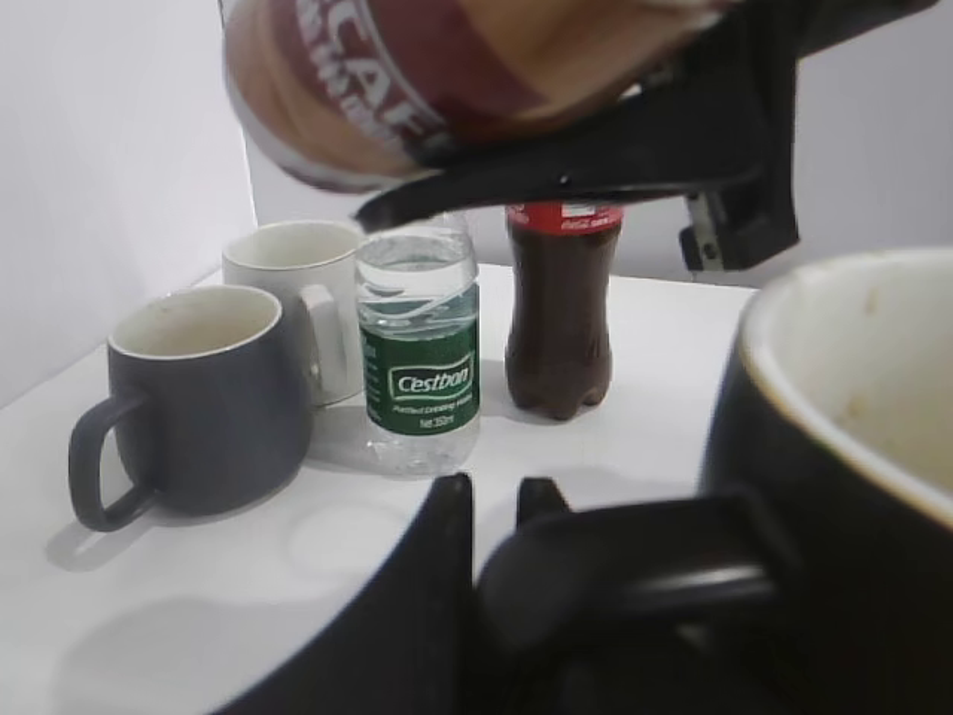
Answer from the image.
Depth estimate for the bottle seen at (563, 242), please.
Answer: I'd estimate 37.3 centimetres.
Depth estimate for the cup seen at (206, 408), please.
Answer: I'd estimate 32.2 centimetres.
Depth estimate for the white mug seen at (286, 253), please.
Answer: I'd estimate 44.6 centimetres.
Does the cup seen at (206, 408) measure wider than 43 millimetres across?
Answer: yes
